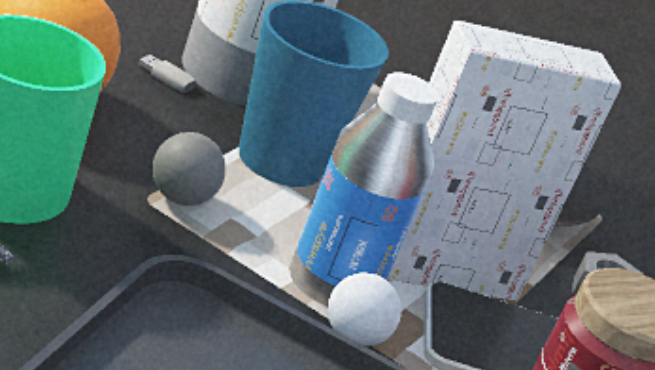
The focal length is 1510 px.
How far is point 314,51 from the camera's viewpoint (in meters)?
0.959

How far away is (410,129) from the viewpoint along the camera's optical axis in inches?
31.55

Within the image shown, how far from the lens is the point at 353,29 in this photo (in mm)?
948

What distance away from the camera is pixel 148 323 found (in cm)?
77.6

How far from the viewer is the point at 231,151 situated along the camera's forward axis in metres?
0.953

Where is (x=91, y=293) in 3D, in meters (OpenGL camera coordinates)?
(-0.123, -0.057, -0.787)

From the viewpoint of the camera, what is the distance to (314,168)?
3.078ft

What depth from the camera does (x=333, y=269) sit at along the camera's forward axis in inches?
32.81

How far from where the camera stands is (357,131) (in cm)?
80.9

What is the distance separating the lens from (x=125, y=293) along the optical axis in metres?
0.775

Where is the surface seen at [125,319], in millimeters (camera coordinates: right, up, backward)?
(-104, -69, -772)
